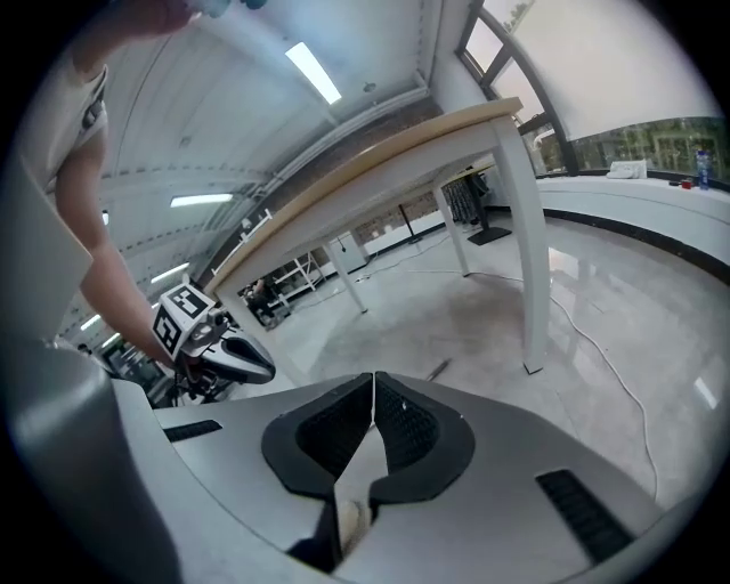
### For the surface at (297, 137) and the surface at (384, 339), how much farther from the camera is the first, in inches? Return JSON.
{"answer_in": 52.5}

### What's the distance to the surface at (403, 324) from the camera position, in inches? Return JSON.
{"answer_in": 42.9}

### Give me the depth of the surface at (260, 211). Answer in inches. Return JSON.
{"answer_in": 137.9}

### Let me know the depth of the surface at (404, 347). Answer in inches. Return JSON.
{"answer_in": 35.4}

